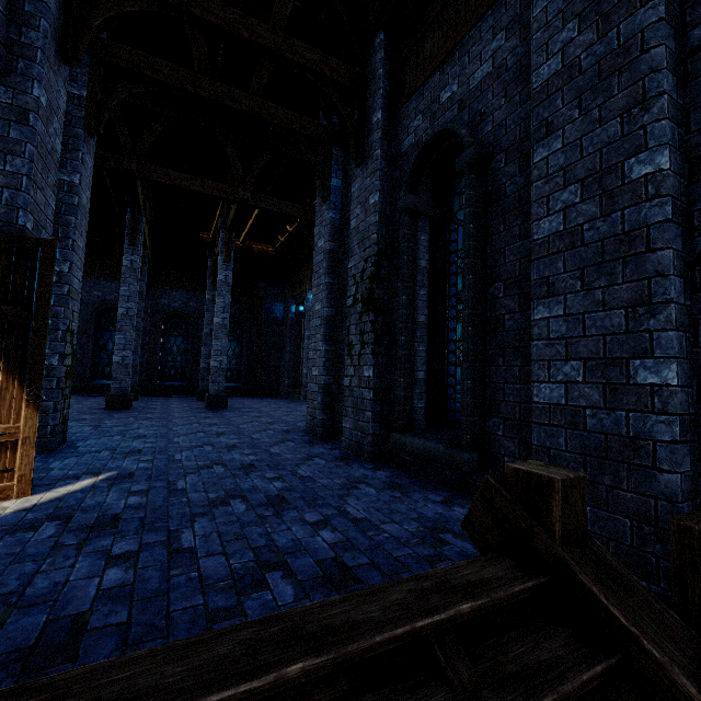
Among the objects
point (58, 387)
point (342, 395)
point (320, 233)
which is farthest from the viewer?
point (320, 233)

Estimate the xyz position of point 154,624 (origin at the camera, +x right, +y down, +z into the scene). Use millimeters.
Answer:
(-1021, 1433, 1830)

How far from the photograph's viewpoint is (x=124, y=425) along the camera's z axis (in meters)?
8.48

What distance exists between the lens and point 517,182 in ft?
12.5

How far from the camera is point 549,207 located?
3143 mm

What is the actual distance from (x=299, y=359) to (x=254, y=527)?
17.2 meters

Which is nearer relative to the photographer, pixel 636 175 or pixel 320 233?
pixel 636 175

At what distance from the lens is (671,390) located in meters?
2.31

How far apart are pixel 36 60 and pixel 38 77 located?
0.55 ft

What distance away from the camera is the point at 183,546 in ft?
8.75

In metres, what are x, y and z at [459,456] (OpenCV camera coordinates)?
(1.20, 1.16, 3.85)

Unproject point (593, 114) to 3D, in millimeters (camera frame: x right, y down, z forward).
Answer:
(1978, -1924, 2857)

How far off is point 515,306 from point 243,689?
3.67 m

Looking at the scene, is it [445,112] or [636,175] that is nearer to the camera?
[636,175]

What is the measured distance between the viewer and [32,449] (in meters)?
3.57

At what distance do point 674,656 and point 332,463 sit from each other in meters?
4.18

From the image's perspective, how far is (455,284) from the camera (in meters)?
5.16

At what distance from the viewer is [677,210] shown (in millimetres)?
2443

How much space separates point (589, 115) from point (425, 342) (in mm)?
3030

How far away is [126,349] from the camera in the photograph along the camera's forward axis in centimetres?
1171

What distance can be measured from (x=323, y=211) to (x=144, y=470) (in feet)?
20.6

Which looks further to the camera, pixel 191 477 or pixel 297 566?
pixel 191 477

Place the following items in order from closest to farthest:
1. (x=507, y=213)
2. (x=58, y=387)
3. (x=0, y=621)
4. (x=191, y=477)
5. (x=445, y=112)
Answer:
1. (x=0, y=621)
2. (x=507, y=213)
3. (x=191, y=477)
4. (x=445, y=112)
5. (x=58, y=387)
